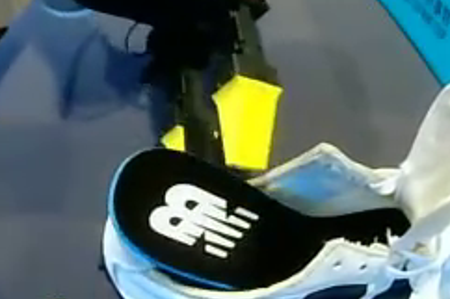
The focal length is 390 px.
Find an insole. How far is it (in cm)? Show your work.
Position in the image: (201, 223)
Edge pixels: (238, 288), (263, 193)
Size in the image = sqrt((263 - 238)^2 + (288 - 193)^2) = 98 px
Real size: about 4.8 cm
Depth = focal length * real size / size in the image = 390 * 4.8 / 98 = 19.1 cm
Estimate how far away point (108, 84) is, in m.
0.45
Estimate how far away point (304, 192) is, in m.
0.22
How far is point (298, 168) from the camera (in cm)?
21.1
